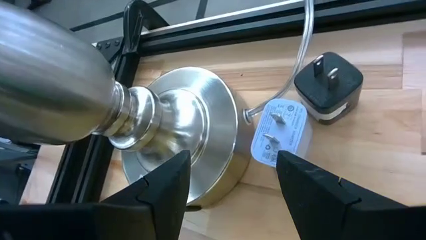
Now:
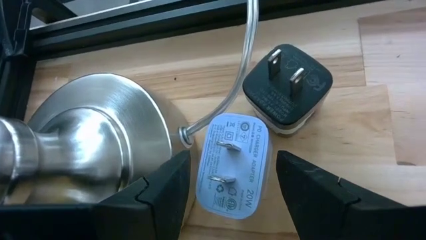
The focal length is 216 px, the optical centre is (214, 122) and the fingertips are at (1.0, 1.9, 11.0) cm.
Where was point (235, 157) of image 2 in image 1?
[281, 127]
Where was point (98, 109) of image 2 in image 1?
[189, 90]
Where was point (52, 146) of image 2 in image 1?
[167, 110]
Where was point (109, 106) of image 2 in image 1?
[196, 89]
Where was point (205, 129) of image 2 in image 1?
[262, 111]
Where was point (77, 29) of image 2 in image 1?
[172, 35]
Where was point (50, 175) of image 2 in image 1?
[165, 128]
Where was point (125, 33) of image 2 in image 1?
[207, 39]
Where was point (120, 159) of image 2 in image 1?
[201, 127]
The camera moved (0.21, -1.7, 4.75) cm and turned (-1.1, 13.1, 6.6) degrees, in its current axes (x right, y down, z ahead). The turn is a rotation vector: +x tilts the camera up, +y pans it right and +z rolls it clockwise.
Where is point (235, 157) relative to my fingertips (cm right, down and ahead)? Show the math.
Same point in image 1: (281, 127)
Lens distortion: small
Without the rotation = (281, 127) rotated by (1.1, -13.1, -6.6) degrees = (230, 118)
Parallax in y = 118 − 157 = -39 px
Pixels from centre = 118 − 122 = -4 px
Depth = (focal length × move down − pixels from centre × move ahead) / parallax = (216 × (-1.7) − (-4) × 4.75) / (-39) = (-367.2 − (-19)) / (-39) = -348.2 / (-39) = 8.9 cm
Right of the camera = (x − centre x) × depth / focal length = (235 − 214) × 8.9 / 216 = 0.9 cm
Down from the camera = (y − centre y) × depth / focal length = (157 − 122) × 8.9 / 216 = 1.4 cm
Offset = (right, down, depth) − fingertips = (0.9, 1.4, 8.9) − (1.0, 1.9, 11.0) = (-0.1, -0.5, -2.1) cm
Between the fingers? maybe
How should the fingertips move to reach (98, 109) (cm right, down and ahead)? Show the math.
Same point in image 1: (189, 90)
Lens distortion: small
Without the rotation = (189, 90) rotated by (1.1, -13.1, -6.6) degrees = (133, 90)
Parallax in x = 133 − 98 = 35 px
Pixels from centre = 133 − 214 = -81 px
Depth = (focal length × move right − pixels from centre × move ahead) / parallax = (216 × 0.21 − (-81) × 4.75) / 35 = (45.36 − (-384.75)) / 35 = 430.11 / 35 = 12.3 cm
Right of the camera = (x − centre x) × depth / focal length = (98 − 214) × 12.3 / 216 = -6.6 cm
Down from the camera = (y − centre y) × depth / focal length = (109 − 122) × 12.3 / 216 = -0.7 cm
Offset = (right, down, depth) − fingertips = (-6.6, -0.7, 12.3) − (1.0, 1.9, 11.0) = (-7.6, -2.6, 1.3) cm
Between the fingers? no
